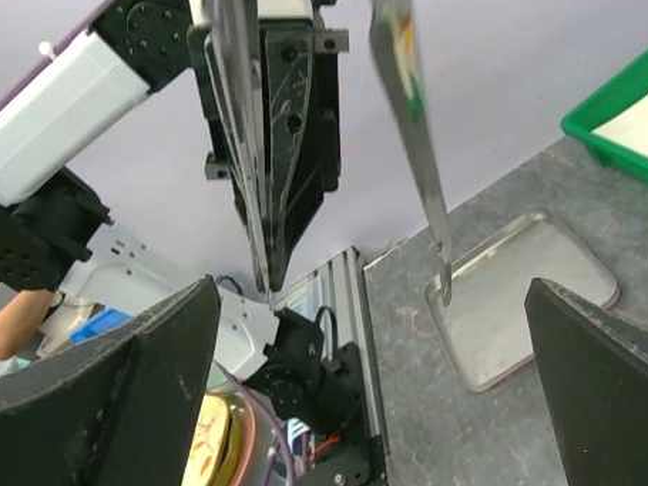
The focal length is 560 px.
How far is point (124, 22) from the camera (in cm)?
34.1
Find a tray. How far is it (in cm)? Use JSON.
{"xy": [483, 327], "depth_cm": 60.9}
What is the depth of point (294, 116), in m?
0.28
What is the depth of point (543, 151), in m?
0.77
